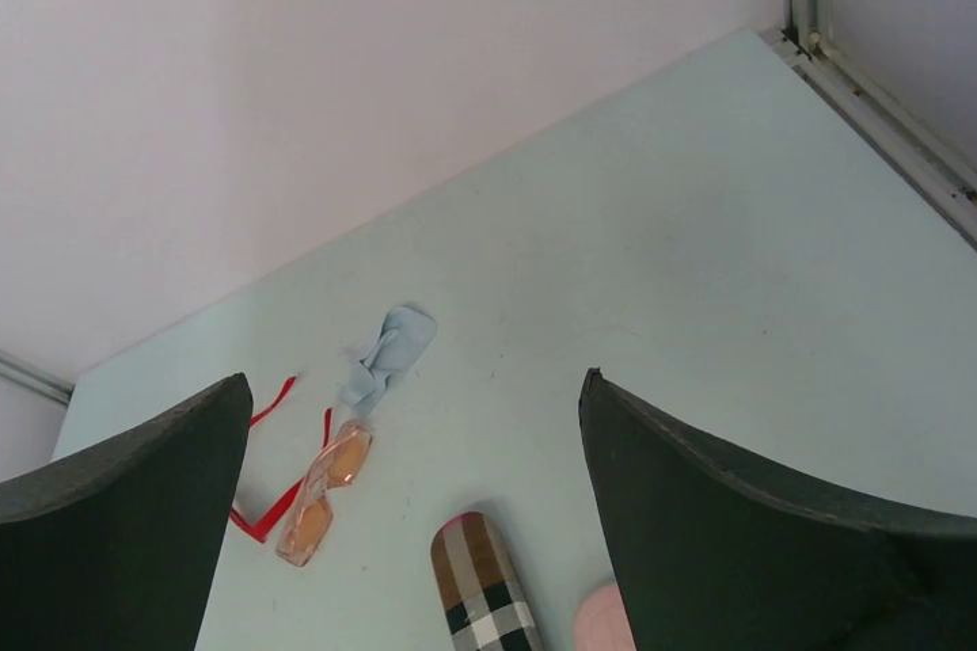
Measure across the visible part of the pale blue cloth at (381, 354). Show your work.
Real size ≈ 12.8 cm
Edges: (341, 400), (420, 312)
Size in pixels = sqrt((420 - 341)^2 + (400 - 312)^2) = 118 px
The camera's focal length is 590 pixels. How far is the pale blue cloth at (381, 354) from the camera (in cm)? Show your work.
Distance = focal length * real size / size in pixels = 590 * 12.8 / 118 = 64.0 cm
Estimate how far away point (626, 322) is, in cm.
51.7
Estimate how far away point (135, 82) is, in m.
0.622
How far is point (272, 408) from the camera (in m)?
0.698
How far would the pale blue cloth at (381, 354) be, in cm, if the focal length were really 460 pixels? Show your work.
Distance = focal length * real size / size in pixels = 460 * 12.8 / 118 = 49.9 cm
